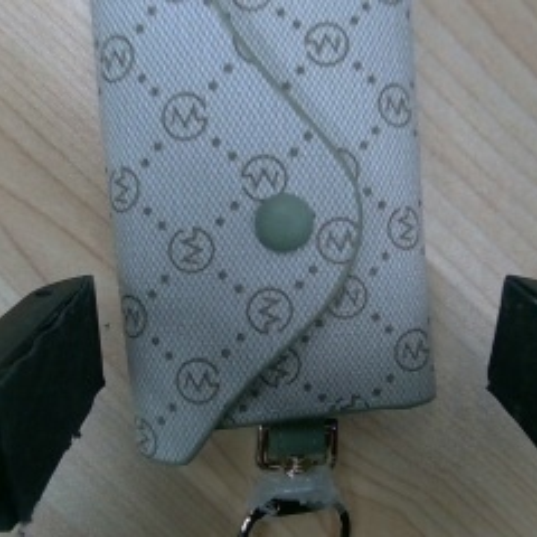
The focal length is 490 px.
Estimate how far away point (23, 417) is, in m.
0.065
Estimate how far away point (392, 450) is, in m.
0.117
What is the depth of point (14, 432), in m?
0.063
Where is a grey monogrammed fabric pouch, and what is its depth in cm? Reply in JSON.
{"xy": [256, 88], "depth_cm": 8.4}
